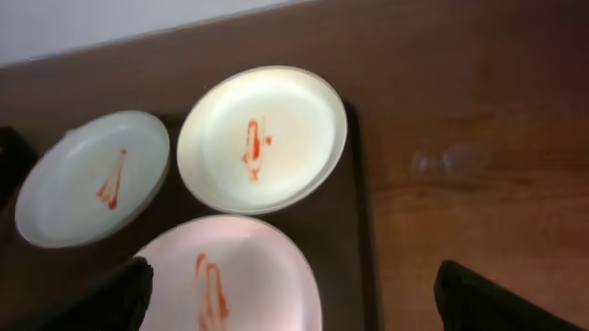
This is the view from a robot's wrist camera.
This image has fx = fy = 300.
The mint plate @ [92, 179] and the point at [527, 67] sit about 54.6cm from each other.
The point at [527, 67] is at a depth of 35.2cm.
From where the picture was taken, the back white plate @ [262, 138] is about 35.3cm away.
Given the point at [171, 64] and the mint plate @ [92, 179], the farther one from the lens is the point at [171, 64].
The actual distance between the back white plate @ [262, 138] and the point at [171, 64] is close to 26.8cm.
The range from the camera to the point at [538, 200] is 25.8cm.
